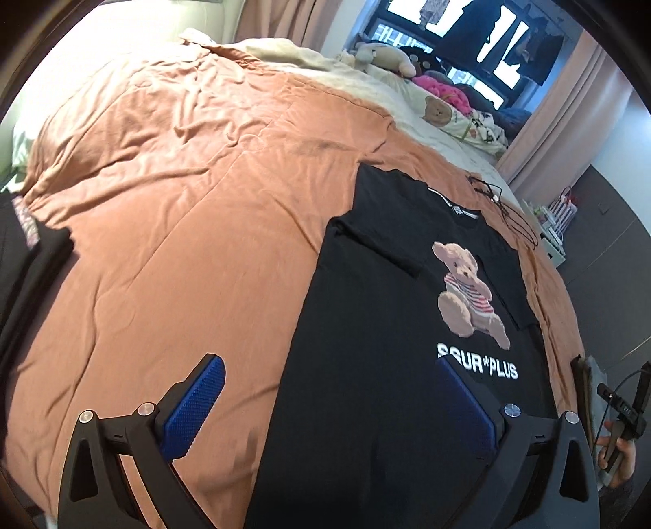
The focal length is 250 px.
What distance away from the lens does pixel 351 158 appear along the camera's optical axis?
477 millimetres

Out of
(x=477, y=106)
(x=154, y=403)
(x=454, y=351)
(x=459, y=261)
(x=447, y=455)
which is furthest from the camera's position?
(x=477, y=106)

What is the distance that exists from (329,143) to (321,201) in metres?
0.168

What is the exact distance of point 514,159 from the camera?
111.3 cm

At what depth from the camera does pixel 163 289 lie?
0.718ft

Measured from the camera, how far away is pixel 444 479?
7.31 inches

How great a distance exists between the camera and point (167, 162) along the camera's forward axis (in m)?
0.319

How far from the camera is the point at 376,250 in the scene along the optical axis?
36.0 cm

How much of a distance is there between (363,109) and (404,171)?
0.309 m

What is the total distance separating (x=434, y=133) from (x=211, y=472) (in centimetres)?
141.7

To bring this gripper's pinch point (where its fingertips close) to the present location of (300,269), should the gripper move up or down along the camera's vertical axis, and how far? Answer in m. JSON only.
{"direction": "up", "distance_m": 0.049}

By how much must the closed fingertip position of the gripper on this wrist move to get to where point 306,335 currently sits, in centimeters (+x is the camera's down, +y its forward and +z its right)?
(1.8, 11.3, -2.0)

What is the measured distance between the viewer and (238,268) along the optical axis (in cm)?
26.7

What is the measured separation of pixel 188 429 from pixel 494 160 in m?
1.909

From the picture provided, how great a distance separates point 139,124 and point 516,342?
31.55 inches

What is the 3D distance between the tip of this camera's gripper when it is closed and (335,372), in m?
0.112

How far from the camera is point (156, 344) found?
18.7 cm

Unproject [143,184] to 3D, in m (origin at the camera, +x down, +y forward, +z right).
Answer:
(-0.146, 0.279, -0.274)

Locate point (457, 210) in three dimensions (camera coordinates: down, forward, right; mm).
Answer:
(-175, 529, 320)

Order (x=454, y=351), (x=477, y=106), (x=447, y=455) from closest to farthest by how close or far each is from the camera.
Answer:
1. (x=447, y=455)
2. (x=454, y=351)
3. (x=477, y=106)

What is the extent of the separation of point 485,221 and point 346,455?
0.632 metres

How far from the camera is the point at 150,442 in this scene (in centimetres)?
4.6

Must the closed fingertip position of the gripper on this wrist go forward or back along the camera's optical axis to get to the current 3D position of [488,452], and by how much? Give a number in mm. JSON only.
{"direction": "back", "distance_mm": 80}

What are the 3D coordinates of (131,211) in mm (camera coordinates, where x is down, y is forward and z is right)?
(-95, 250, -261)

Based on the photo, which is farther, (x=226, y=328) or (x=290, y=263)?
(x=290, y=263)

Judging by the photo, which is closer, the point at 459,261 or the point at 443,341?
the point at 443,341

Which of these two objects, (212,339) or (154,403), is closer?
(154,403)
